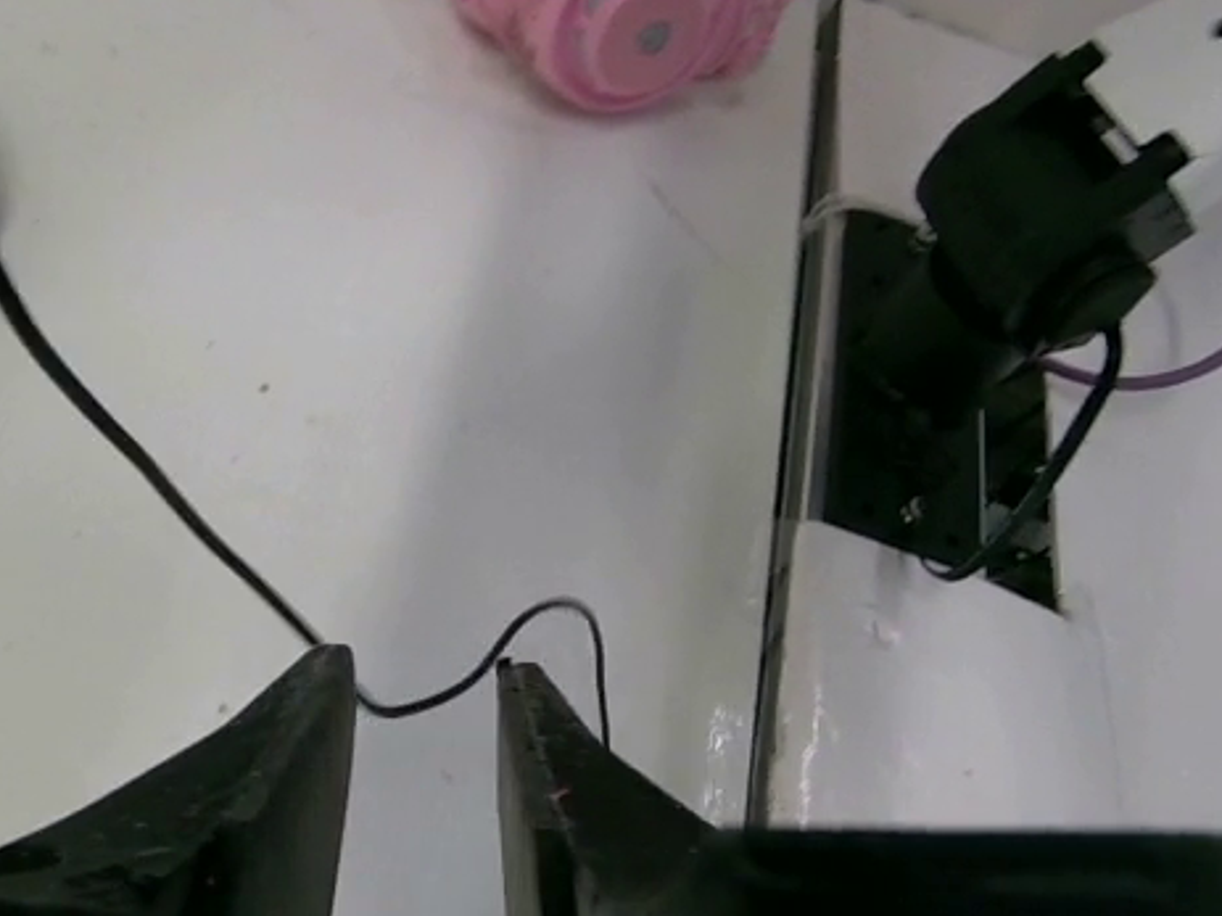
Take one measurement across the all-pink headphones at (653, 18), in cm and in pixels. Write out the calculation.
Physical span ≈ 15.3 cm
Endpoints: (468, 18), (777, 18)
Span in the image = 777 - 468 = 309 px
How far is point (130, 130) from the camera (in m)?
0.462
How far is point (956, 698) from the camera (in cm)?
41.4
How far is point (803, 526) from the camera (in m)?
0.435
